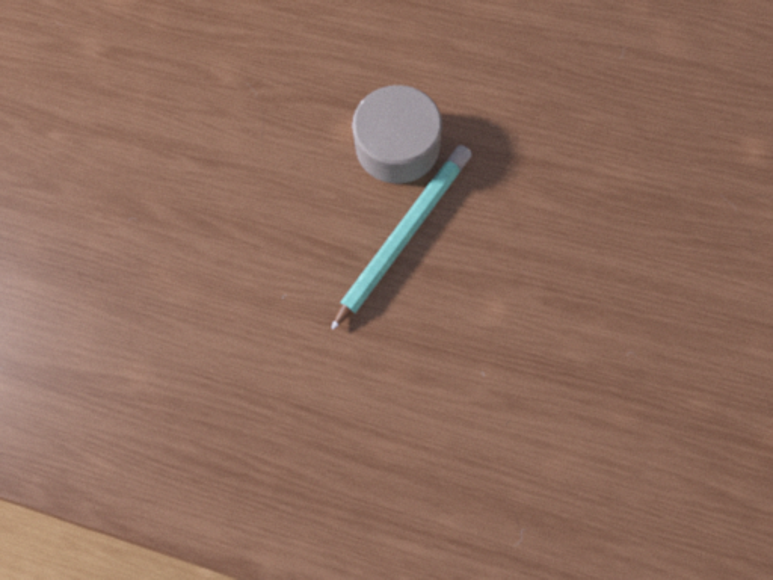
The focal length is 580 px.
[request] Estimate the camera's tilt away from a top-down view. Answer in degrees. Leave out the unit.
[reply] 16
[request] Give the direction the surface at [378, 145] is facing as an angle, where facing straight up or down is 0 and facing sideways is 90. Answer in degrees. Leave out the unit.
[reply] 1
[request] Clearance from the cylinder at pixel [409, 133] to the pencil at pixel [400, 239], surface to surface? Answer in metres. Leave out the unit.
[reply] 0.005
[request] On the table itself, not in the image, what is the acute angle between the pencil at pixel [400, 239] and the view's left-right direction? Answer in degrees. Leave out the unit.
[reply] 55
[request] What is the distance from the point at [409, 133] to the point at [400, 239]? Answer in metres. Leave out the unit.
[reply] 0.054
